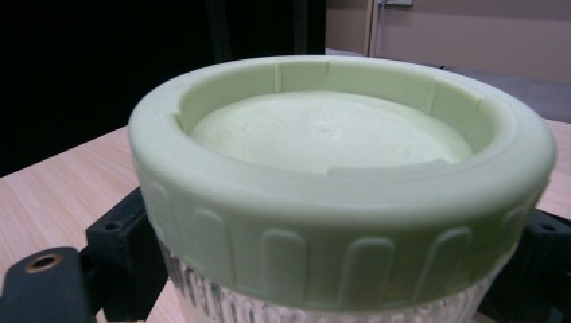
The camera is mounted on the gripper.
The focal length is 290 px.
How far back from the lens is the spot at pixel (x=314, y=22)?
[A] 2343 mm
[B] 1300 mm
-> B
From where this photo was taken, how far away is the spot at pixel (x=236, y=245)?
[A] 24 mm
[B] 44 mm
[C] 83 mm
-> B
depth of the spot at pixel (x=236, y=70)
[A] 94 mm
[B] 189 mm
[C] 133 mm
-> A
